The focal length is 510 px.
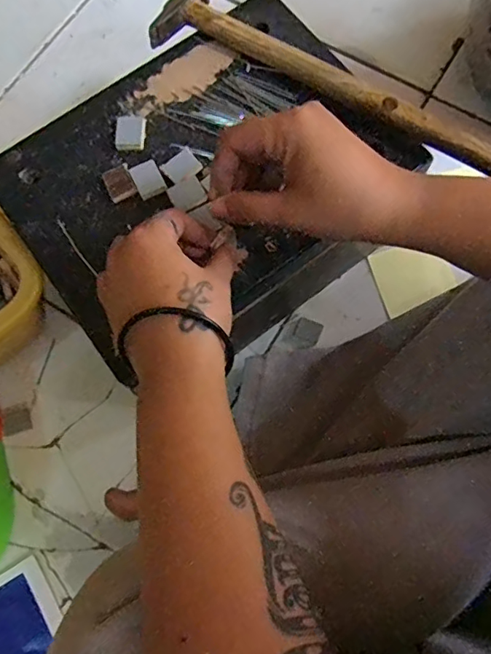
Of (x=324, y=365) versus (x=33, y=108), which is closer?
(x=324, y=365)

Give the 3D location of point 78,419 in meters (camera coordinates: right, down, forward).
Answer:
(-0.154, 0.086, 0.471)

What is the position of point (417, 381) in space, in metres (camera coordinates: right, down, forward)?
(0.123, 0.039, 0.364)

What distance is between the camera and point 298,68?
38.0 cm

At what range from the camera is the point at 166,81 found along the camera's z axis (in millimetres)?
400

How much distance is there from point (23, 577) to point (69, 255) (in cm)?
28.4

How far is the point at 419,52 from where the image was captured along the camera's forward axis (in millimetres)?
555

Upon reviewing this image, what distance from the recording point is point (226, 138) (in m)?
0.283

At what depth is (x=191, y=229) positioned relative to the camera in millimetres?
322

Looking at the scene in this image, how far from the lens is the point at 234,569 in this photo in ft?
0.734

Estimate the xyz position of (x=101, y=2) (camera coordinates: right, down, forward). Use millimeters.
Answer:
(-168, -380, 598)

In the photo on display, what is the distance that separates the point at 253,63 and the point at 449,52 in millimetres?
280

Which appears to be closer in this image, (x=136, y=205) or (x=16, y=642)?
(x=136, y=205)

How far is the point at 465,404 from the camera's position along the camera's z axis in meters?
0.349

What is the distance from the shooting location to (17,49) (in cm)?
58.4

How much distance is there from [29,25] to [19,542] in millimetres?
557

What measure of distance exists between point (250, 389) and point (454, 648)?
221 mm

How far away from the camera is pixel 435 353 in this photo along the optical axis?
36.0cm

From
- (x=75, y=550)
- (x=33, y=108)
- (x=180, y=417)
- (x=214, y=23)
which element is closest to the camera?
(x=180, y=417)

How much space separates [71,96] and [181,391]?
0.444 metres

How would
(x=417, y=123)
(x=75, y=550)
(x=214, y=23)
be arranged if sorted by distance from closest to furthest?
(x=417, y=123), (x=214, y=23), (x=75, y=550)

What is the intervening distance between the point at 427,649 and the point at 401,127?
33.9 centimetres

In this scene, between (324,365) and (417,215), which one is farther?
(324,365)
